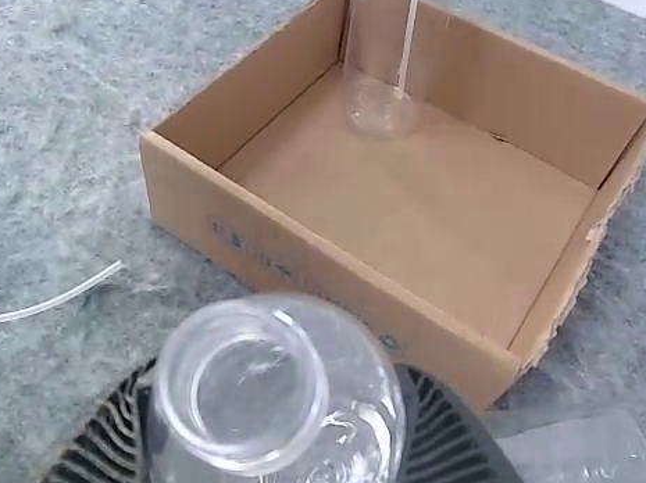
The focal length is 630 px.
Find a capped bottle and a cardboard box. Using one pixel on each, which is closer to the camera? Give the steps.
Capped bottle: pixel (402, 10), depth ~ 26.2 cm
Cardboard box: pixel (263, 240), depth ~ 22.6 cm
Compare the depths: 22.6 < 26.2
Closer to the camera: cardboard box
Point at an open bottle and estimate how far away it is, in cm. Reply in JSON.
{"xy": [263, 454], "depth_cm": 10.3}
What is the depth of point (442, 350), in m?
0.211
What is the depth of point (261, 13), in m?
0.360
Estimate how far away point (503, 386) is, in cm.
20.6
